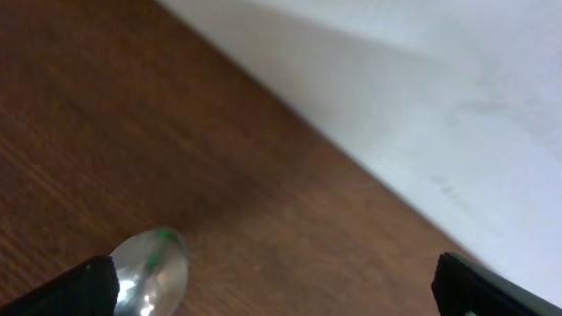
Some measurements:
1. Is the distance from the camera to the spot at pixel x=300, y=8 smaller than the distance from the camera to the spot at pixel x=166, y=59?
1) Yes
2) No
1
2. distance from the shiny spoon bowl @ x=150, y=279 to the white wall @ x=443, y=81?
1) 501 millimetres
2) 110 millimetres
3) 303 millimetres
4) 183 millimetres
2
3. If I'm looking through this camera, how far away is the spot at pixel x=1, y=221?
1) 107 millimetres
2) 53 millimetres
1
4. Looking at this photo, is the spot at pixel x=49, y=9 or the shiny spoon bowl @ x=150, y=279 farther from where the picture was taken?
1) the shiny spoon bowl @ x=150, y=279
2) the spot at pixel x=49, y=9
2
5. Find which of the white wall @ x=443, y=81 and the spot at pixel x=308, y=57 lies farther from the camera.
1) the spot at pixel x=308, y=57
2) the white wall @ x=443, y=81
1
